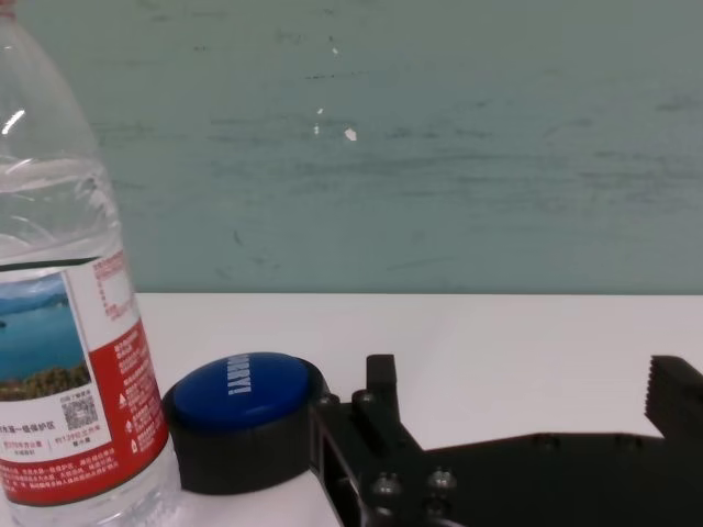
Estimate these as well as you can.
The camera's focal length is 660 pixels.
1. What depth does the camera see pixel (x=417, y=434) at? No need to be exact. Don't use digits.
Thirteen inches.
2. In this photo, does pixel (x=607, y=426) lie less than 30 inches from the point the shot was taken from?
Yes.
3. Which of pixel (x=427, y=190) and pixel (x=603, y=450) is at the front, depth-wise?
Pixel (x=603, y=450).
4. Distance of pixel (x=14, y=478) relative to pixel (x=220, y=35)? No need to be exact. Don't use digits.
Fourteen inches.
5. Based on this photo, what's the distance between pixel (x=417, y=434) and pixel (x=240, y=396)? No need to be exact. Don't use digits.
Four inches.
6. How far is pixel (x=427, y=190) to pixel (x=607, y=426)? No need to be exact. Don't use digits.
Nine inches.
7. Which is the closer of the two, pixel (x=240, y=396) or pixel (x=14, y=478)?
Pixel (x=14, y=478).
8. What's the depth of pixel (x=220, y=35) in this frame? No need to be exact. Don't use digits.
Nineteen inches.
